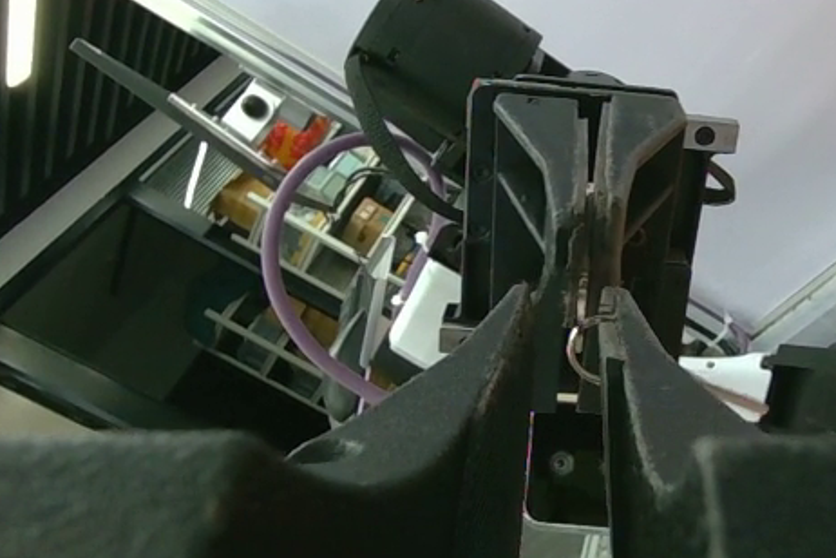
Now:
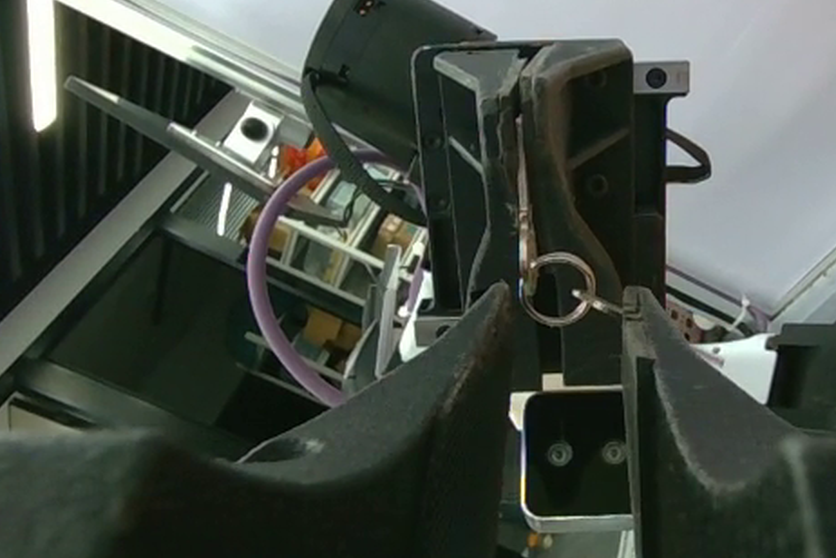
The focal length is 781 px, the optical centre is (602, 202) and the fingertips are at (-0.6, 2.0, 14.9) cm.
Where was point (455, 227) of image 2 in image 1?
[493, 254]
